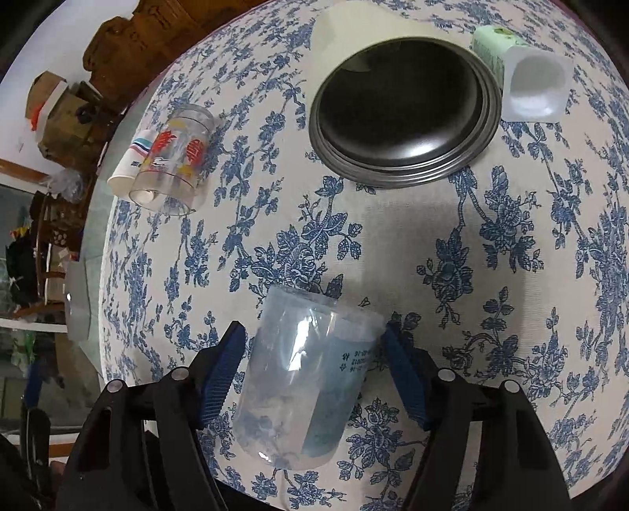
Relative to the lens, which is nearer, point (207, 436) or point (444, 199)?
point (444, 199)

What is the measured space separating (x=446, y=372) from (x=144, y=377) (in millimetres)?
317

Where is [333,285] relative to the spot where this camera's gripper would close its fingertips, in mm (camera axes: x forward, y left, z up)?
(12, -11, 25)

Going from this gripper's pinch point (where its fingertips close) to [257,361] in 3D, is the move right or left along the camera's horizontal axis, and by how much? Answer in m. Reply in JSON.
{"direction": "left", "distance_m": 0.025}

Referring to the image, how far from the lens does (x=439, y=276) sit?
116 mm

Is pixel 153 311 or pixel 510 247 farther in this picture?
pixel 153 311

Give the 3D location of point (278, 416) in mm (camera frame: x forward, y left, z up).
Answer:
(85, 14, -62)

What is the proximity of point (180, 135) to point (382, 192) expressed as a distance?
7.19 inches

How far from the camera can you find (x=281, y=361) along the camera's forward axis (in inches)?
3.50

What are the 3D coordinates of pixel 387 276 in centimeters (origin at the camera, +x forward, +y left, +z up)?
(12.8, -4.1, -0.7)

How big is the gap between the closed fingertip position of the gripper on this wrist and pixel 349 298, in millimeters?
27

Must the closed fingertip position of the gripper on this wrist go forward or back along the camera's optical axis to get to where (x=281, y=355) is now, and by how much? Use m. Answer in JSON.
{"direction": "back", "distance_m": 0.040}

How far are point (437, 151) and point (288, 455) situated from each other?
0.171m

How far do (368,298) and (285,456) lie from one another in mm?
93

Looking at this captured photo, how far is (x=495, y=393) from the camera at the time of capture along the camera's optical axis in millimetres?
61

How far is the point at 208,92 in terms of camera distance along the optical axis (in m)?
0.254

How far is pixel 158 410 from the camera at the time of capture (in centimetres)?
5.3

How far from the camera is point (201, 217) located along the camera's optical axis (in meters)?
0.203

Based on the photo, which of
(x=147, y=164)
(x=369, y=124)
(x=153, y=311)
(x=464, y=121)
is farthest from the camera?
(x=153, y=311)

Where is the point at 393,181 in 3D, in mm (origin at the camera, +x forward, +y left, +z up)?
(126, -45, 47)

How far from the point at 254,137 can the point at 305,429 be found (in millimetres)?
215

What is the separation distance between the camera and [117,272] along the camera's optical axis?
11.27 inches

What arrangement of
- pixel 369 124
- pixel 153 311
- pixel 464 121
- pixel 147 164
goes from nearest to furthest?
pixel 464 121 → pixel 369 124 → pixel 147 164 → pixel 153 311

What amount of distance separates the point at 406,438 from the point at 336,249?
0.123 m

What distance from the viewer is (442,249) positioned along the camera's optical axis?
0.384 ft

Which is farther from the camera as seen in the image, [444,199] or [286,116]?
[286,116]

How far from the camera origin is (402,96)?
106 millimetres
